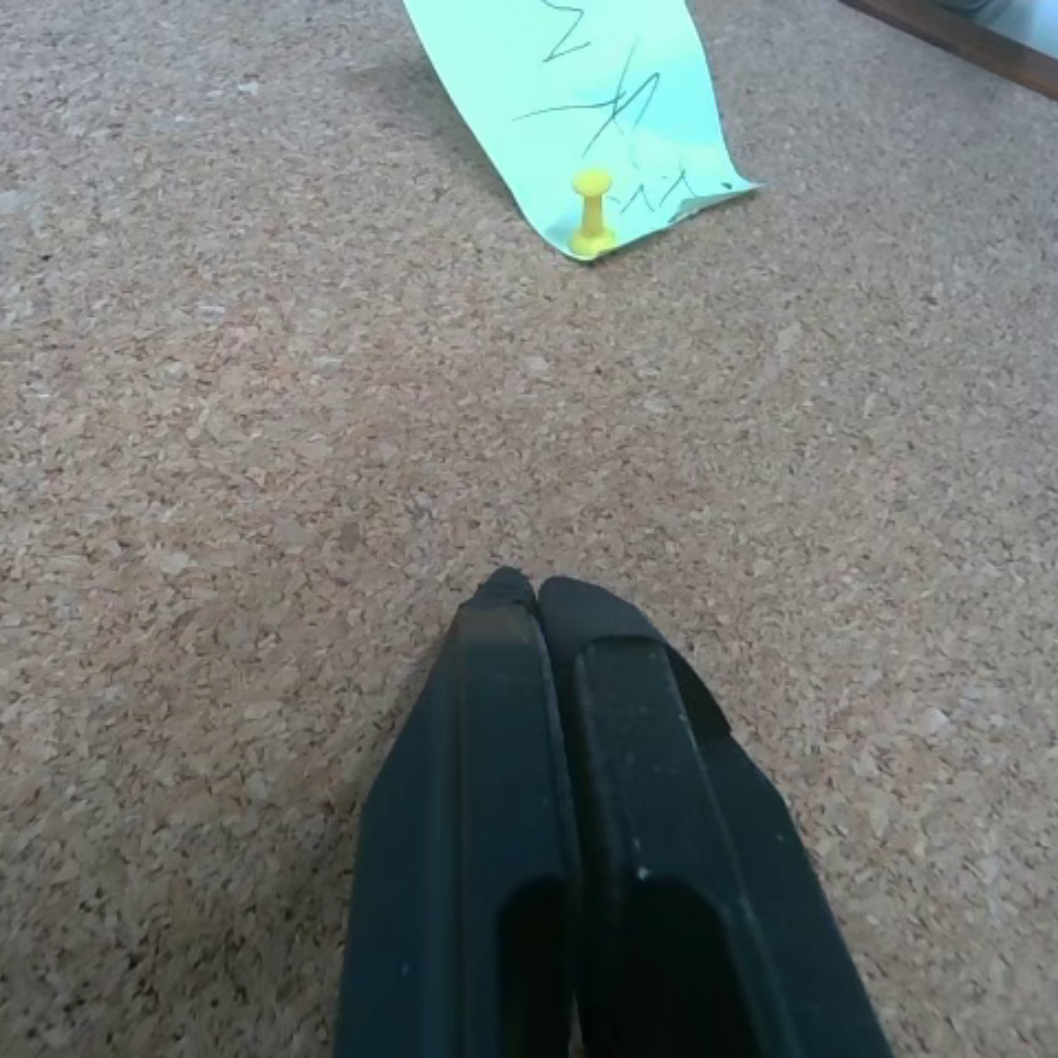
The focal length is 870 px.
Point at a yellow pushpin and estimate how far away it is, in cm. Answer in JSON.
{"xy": [591, 236], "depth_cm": 14.9}
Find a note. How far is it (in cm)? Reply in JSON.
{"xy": [563, 89], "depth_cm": 16.1}
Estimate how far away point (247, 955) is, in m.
0.082
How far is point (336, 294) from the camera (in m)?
0.135
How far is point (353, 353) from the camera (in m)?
0.128
